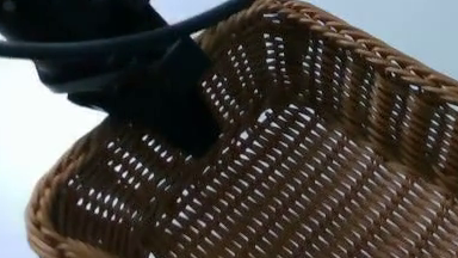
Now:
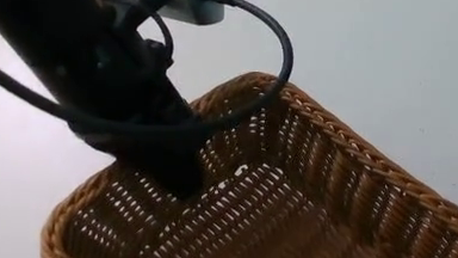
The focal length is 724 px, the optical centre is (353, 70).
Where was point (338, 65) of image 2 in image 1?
hidden
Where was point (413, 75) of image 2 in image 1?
hidden
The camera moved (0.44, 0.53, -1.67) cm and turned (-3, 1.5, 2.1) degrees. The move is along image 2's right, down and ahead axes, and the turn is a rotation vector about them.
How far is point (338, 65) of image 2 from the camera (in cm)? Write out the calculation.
In image 1: hidden, so can't triangulate
Estimated depth ~ 66.5 cm
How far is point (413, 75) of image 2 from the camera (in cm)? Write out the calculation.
In image 1: hidden, so can't triangulate
Estimated depth ~ 66.0 cm
